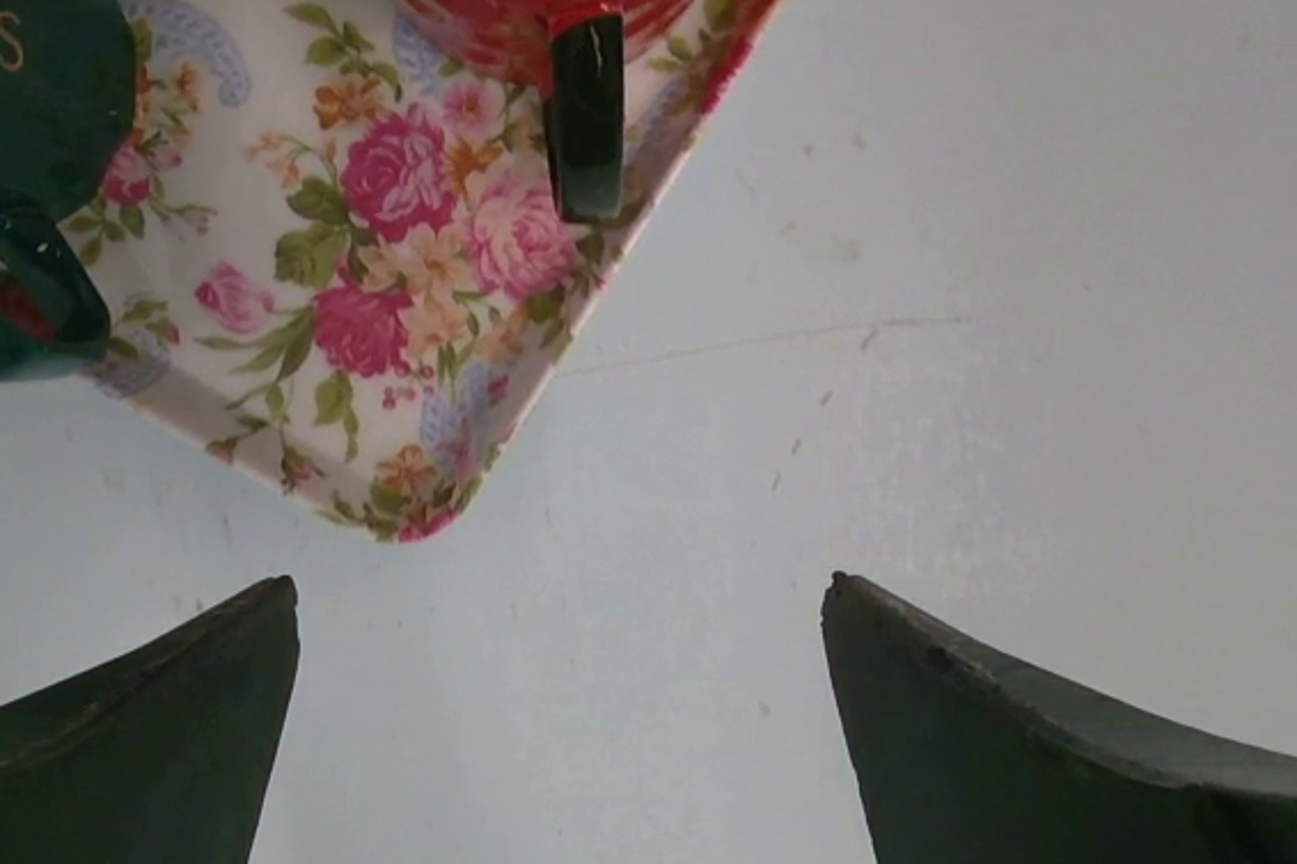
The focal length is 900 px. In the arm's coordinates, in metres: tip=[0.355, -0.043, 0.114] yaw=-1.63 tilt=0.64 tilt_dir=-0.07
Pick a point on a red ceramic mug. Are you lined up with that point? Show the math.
Red ceramic mug: at (551, 17)
Spot straight below the gripper: (562, 469)
Gap right in the picture ≈ -0.001 m
Gap up in the picture ≈ 0.094 m
Picture right, in the arm's axes = (cos(yaw), sin(yaw)) = (cos(-1.63), sin(-1.63)) = (-0.059, -0.998)
Picture up, in the arm's axes = (-sin(yaw), cos(yaw)) = (0.998, -0.059)
Move = gap right × picture right + gap up × picture up = -0.001 × (-0.059, -0.998) + 0.094 × (0.998, -0.059) = (0.094, -0.005) m
Target = tip + move = (0.355, -0.043) + (0.094, -0.005) = (0.449, -0.048) m
Length of the move = √(0.094² + (-0.005)²) = 0.094 m
Lined up (within 0.02 m)? 0.094 ≥ 0.02, so no
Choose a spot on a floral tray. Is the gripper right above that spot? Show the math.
Floral tray: at (331, 260)
Spot straight below the gripper: (562, 469)
Gap right in the picture ≈ -0.059 m
Gap up in the picture ≈ 0.057 m
Picture right, in the arm's axes = (cos(yaw), sin(yaw)) = (cos(-1.63), sin(-1.63)) = (-0.059, -0.998)
Picture up, in the arm's axes = (-sin(yaw), cos(yaw)) = (0.998, -0.059)
Move = gap right × picture right + gap up × picture up = -0.059 × (-0.059, -0.998) + 0.057 × (0.998, -0.059) = (0.060, 0.056) m
Target = tip + move = (0.355, -0.043) + (0.060, 0.056) = (0.415, 0.013) m
Length of the move = √(0.060² + 0.056²) = 0.082 m
Lined up (within 0.02 m)? 0.082 ≥ 0.02, so no
